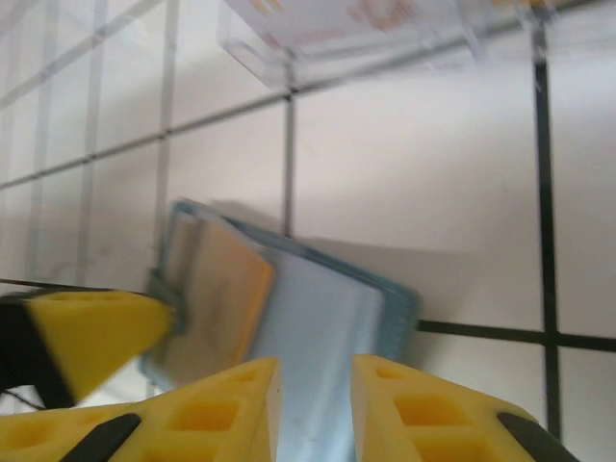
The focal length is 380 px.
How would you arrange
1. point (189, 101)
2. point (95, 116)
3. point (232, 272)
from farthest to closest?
point (95, 116) > point (189, 101) > point (232, 272)

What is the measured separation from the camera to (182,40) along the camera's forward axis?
23.2 centimetres

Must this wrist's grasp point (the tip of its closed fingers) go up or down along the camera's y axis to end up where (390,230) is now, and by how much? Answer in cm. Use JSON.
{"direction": "up", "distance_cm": 3.6}

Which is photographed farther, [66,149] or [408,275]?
[66,149]

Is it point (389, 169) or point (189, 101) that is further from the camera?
point (189, 101)

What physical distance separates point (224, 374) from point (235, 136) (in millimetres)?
144

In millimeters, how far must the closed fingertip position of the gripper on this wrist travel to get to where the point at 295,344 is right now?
54

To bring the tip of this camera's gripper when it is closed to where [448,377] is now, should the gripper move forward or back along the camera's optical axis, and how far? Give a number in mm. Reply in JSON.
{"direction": "forward", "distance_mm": 32}

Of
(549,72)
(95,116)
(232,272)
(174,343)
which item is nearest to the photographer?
(549,72)

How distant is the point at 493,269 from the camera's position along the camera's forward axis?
0.120 meters

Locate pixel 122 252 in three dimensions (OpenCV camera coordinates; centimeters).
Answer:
(-12.3, 1.2, 25.2)

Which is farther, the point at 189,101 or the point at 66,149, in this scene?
the point at 66,149

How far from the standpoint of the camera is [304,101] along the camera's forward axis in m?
0.171

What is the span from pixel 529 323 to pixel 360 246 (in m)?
0.062

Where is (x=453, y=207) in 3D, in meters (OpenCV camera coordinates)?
(0.050, -0.009, 0.129)

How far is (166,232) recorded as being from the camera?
0.220m

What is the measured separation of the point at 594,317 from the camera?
0.104 m

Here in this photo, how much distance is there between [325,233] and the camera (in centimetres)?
15.9

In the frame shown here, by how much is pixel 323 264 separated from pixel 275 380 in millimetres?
64

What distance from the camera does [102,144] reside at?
28.2cm

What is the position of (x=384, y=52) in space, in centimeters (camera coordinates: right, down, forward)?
(3.0, -7.2, 14.9)

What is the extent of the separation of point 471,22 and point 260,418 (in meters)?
0.139

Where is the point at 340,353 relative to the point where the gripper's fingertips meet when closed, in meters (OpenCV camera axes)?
(0.009, 0.007, 0.040)

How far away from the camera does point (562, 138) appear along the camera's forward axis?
112 millimetres

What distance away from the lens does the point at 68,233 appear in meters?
0.302

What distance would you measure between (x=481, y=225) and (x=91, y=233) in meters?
0.267

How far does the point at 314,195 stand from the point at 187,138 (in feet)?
0.329
